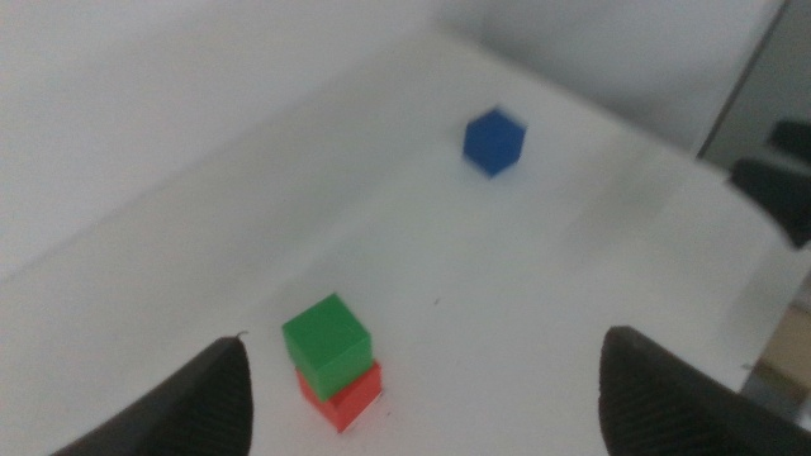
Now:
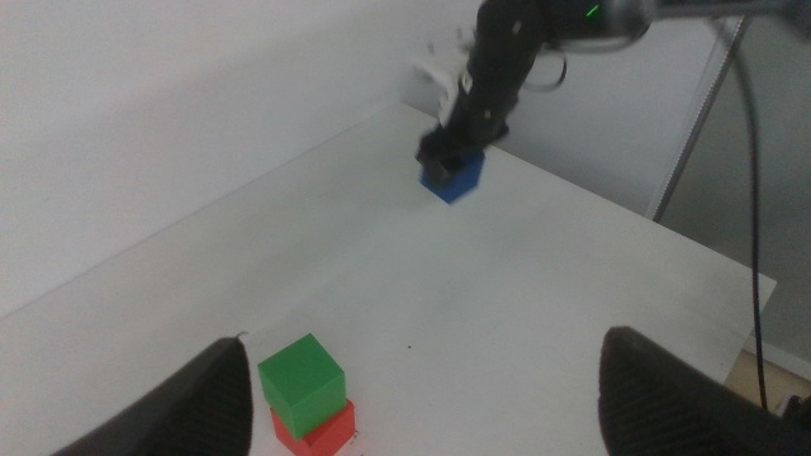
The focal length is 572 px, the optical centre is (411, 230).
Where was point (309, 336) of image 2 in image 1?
[334, 296]
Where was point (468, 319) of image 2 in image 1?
[499, 276]
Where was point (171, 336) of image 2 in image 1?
[194, 287]
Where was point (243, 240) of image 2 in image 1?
[266, 188]
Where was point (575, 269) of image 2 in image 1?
[615, 224]
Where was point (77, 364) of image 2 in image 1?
[101, 314]
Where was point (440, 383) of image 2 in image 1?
[469, 342]
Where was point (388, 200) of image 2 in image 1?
[416, 147]
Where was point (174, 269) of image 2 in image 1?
[196, 217]
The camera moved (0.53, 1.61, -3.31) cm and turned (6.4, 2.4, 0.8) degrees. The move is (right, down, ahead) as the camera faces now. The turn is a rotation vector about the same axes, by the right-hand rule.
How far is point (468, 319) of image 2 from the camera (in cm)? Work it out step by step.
Match in image 1: (499, 276)
Lens distortion: small
Corrected for the turn = (499, 276) rotated by (-6.4, -2.4, -0.8) degrees = (477, 340)
Shift in y = 340 - 319 = 21 px
Pixels from centre = 340 - 230 = 110 px
Depth = (focal length * move down - pixels from centre * move ahead) / shift = (572 * 1.61 - 110 * (-3.31)) / 21 = (920.92 - (-364.1)) / 21 = 1285.02 / 21 = 61.2 cm
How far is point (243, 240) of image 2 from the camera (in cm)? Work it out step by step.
Match in image 1: (266, 188)
Lens distortion: small
Corrected for the turn = (266, 188) rotated by (-6.4, -2.4, -0.8) degrees = (240, 254)
Shift in y = 254 - 240 = 14 px
Pixels from centre = 254 - 230 = 24 px
Depth = (focal length * move down - pixels from centre * move ahead) / shift = (572 * 1.61 - 24 * (-3.31)) / 14 = (920.92 - (-79.44)) / 14 = 1000.36 / 14 = 71.5 cm
